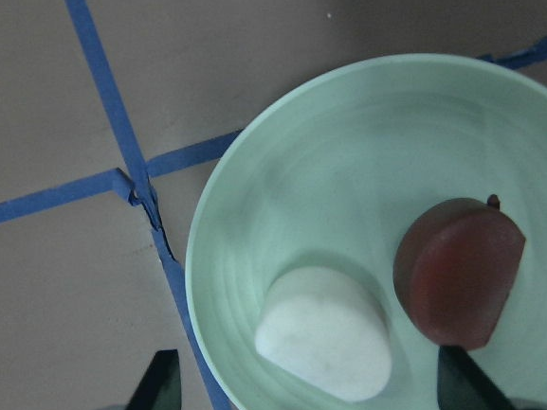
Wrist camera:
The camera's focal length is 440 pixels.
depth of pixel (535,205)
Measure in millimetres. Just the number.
202

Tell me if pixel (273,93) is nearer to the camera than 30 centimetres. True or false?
True.

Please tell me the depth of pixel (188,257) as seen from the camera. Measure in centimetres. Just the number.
19.9

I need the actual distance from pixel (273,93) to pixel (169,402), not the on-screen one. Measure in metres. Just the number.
0.139

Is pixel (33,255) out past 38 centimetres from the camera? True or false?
False.

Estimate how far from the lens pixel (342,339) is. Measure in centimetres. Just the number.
18.8

